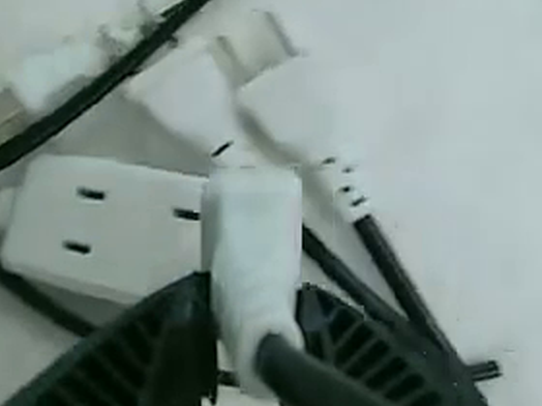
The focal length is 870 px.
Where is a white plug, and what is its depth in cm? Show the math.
Pixel: (254, 240)
Edge pixels: (211, 282), (301, 282)
Apparent span = 301 - 211 = 90 px
Real span ≈ 1.3 cm
Depth = focal length × real span / apparent span = 870 × 1.3 / 90 = 12.6 cm
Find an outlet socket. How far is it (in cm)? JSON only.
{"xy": [101, 229], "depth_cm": 18.1}
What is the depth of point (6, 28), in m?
0.22
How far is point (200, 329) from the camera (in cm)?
12.1
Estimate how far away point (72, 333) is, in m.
0.19
